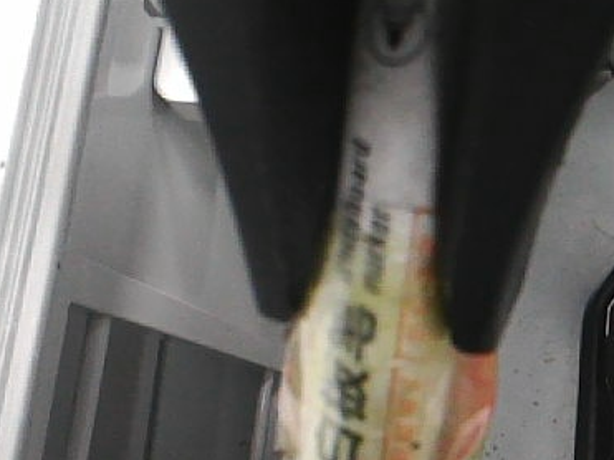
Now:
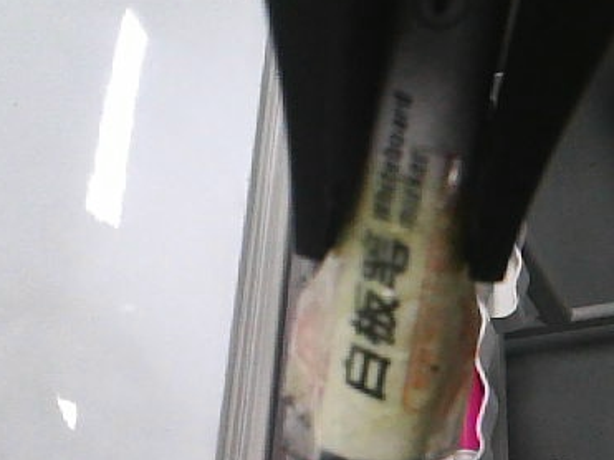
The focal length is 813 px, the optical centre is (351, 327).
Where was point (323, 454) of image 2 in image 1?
moved
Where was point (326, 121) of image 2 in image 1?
moved
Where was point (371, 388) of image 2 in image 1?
moved
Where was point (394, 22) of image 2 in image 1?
moved
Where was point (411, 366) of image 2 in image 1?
moved
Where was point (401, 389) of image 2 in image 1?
moved
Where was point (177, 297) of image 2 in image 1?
out of view
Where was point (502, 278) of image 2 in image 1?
moved
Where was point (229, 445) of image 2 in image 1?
out of view
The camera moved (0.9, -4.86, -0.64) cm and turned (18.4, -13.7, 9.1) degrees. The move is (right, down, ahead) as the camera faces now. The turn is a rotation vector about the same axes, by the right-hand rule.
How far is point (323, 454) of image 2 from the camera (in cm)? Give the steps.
Match in image 1: it moved, so can't triangulate
Depth ≈ 10.5 cm
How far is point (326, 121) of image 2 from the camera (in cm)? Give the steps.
Match in image 1: it moved, so can't triangulate
Depth ≈ 9.4 cm
